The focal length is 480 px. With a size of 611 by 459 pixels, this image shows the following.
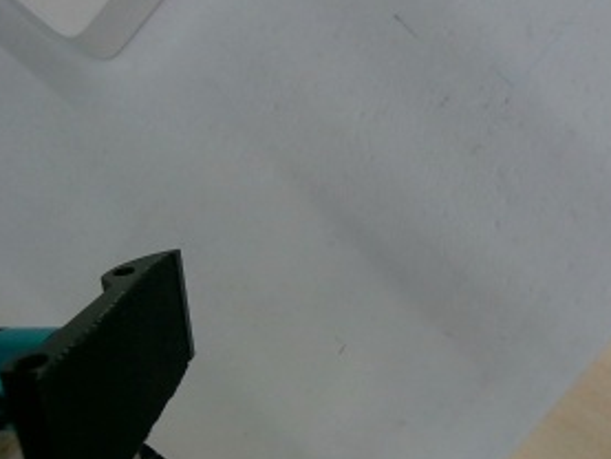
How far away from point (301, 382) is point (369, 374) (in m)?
0.034

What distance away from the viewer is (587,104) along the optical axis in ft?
0.711

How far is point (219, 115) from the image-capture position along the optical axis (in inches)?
9.10

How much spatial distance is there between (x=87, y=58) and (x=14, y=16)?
1.46 inches

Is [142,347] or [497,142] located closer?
[142,347]

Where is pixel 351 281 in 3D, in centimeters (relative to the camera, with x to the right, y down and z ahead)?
(2.3, 2.5, 23.0)

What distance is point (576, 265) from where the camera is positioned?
8.70 inches

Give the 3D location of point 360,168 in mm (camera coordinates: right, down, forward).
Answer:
(27, -29, 227)

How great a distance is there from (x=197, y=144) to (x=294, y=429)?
0.477ft

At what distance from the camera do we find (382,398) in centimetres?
23.2

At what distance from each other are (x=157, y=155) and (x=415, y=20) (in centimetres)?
13.6

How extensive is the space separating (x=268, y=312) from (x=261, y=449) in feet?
0.226

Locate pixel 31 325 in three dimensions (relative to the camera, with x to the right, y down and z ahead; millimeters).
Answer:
(-130, 46, 244)

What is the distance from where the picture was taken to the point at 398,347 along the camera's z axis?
23.0 centimetres

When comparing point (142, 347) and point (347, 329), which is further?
point (347, 329)

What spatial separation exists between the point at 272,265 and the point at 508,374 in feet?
0.420

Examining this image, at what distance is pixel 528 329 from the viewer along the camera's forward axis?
8.85 inches

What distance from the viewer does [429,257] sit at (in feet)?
0.744

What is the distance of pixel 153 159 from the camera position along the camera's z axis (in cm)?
23.5

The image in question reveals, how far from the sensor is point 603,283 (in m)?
0.220
